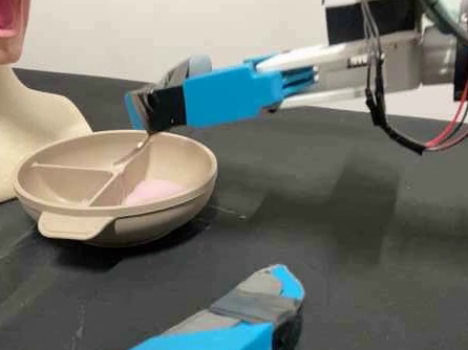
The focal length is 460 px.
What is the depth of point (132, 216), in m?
0.33
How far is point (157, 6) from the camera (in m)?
0.69
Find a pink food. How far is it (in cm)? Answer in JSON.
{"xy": [149, 191], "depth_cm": 43.8}
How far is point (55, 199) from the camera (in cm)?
41.4
